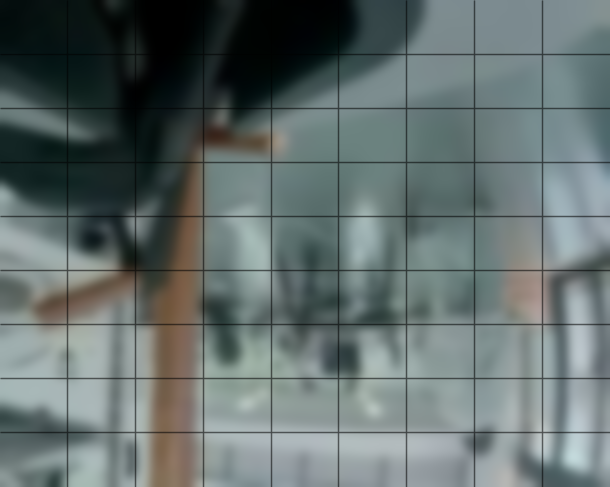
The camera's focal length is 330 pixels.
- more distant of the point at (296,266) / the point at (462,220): the point at (296,266)
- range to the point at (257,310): 505.5 cm
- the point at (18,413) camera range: 62.4 cm
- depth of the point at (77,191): 19.9 cm
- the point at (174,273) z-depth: 20.9 cm
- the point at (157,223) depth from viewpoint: 19.1 cm
